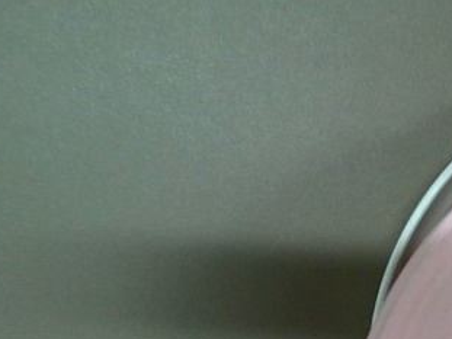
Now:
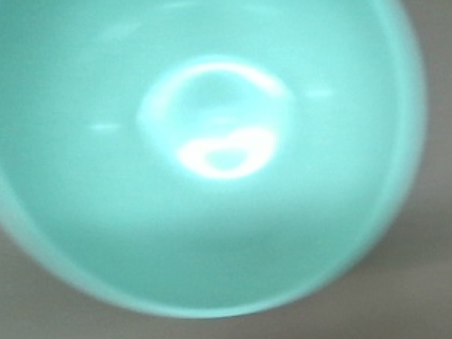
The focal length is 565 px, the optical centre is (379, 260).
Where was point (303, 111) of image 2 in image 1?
out of view
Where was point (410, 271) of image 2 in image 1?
out of view
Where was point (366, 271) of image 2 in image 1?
out of view
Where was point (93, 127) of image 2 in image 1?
out of view
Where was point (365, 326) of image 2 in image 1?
out of view
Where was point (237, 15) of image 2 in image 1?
out of view
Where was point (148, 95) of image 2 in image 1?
out of view
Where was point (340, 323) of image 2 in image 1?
out of view
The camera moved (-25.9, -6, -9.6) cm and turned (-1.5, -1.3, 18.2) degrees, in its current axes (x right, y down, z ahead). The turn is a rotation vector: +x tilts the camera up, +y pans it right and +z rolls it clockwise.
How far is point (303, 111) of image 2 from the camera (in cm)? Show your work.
Same point in image 1: out of view, so can't triangulate
Depth by eye ≈ 22.2 cm
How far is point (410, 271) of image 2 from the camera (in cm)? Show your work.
Same point in image 1: out of view, so can't triangulate
Depth by eye ≈ 25.2 cm
